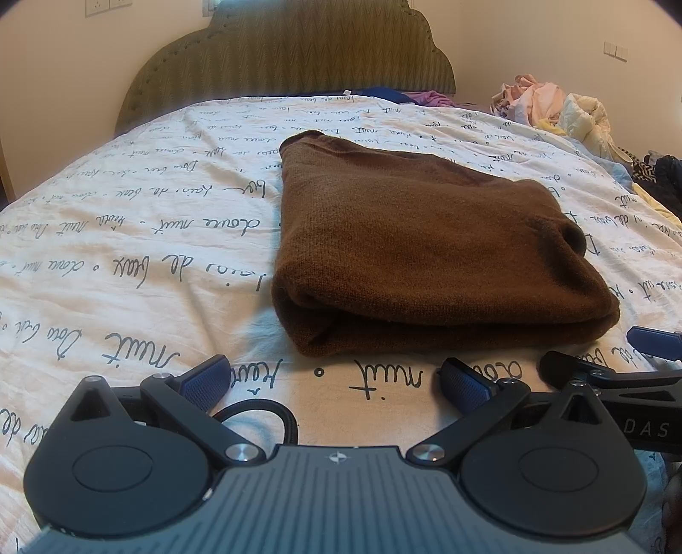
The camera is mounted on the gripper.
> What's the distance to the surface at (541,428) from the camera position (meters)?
0.061 meters.
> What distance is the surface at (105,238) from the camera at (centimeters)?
21.2 centimeters.
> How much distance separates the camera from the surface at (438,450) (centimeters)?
6.2 centimeters.
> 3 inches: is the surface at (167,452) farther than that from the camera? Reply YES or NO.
NO.
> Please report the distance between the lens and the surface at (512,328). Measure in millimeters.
145 millimeters.
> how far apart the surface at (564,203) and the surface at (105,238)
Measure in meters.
0.495 meters.
